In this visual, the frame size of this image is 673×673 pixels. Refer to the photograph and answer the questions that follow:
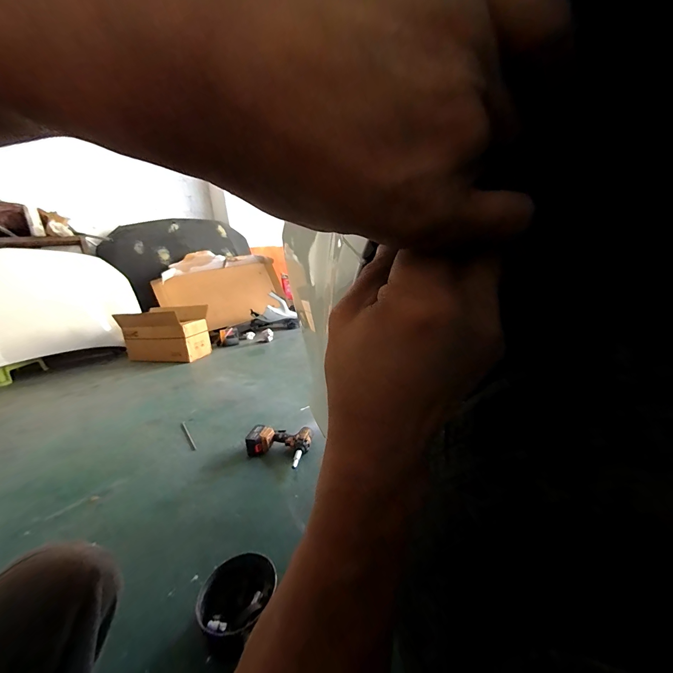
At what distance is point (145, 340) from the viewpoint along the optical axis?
2.38 metres

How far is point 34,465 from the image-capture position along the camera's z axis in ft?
4.05

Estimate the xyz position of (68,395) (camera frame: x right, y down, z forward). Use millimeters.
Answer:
(-1693, 375, 1908)

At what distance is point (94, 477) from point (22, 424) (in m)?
0.91

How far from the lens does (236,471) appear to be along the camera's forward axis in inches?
40.80

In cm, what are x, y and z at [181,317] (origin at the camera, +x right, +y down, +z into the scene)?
(-129.5, -15.9, 253.0)

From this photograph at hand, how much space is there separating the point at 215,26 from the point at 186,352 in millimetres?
2533

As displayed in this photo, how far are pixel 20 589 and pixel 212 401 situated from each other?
1354 mm

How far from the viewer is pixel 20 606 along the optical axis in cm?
28.8

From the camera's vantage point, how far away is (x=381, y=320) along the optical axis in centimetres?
12.6

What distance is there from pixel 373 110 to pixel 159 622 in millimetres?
931

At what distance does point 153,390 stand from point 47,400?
67.5 cm

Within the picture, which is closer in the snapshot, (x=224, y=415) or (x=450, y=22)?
(x=450, y=22)

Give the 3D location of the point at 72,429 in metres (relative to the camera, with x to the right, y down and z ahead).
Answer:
(-1.300, 0.458, 1.488)

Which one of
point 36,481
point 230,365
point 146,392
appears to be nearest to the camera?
point 36,481

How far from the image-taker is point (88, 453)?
126.8 cm

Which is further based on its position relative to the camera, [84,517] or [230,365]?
[230,365]

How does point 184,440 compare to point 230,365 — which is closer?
point 184,440

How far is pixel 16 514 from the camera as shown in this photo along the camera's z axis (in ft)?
3.25

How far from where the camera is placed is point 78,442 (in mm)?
1346

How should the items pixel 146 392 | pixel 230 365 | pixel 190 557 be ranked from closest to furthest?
pixel 190 557
pixel 146 392
pixel 230 365

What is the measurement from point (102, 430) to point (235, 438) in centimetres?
72.1

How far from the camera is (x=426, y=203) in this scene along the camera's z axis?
0.10 metres
